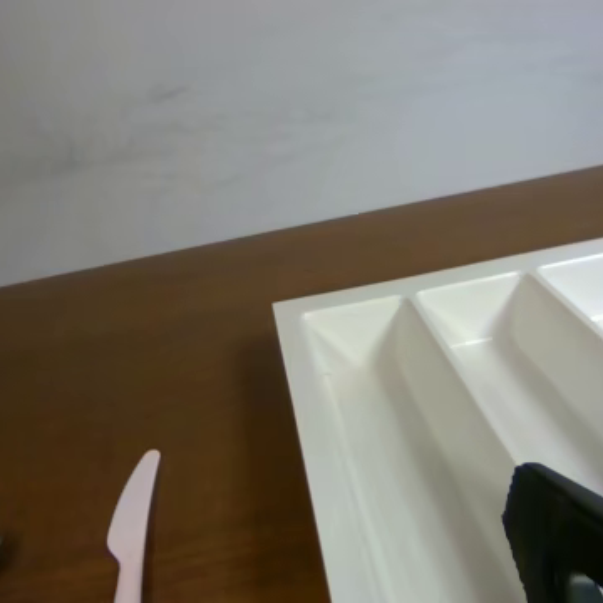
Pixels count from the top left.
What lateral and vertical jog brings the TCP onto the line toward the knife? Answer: Left by 6.9 centimetres, then down by 17.6 centimetres.
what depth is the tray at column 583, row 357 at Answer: 31.2 centimetres.
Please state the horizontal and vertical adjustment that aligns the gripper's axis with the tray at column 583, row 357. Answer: Right by 19.2 centimetres, then down by 9.4 centimetres.
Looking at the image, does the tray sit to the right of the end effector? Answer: Yes.
